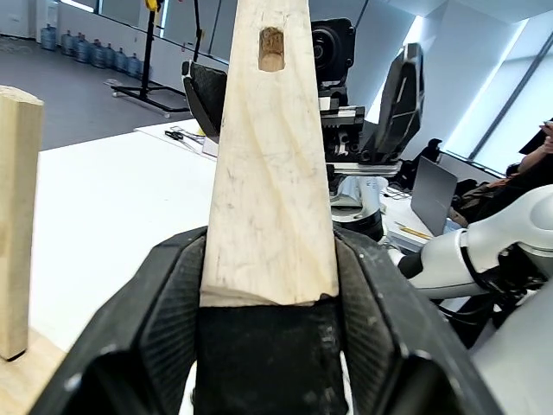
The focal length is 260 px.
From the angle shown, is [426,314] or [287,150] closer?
[426,314]

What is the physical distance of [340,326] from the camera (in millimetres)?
72

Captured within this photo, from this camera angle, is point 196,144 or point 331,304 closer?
point 331,304

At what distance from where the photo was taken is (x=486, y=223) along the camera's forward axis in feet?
1.02

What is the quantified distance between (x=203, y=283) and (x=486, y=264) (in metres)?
0.34

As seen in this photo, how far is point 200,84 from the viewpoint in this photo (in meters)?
0.16

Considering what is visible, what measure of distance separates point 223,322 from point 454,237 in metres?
0.35

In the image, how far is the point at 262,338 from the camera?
0.07 m

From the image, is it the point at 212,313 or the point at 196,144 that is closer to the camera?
the point at 212,313

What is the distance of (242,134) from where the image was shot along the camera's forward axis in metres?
0.09

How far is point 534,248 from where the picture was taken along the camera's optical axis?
260 mm

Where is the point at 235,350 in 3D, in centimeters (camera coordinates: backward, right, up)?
(-6.9, -1.1, -3.4)

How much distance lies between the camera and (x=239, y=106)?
0.315 feet

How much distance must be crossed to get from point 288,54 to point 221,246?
81 millimetres

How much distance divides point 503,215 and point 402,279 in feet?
1.07

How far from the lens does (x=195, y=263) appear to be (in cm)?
7.4

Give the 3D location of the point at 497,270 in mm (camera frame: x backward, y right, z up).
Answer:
(-289, 244, -54)

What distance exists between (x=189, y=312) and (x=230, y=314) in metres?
0.01

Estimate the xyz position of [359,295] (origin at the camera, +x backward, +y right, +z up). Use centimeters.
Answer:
(-6.3, 2.0, -1.8)

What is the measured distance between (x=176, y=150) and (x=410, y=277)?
760 millimetres

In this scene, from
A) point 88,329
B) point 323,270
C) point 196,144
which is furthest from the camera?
point 196,144

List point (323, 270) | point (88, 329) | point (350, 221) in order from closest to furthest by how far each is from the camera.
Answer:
point (88, 329) → point (323, 270) → point (350, 221)

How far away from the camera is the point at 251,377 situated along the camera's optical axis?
0.220 feet
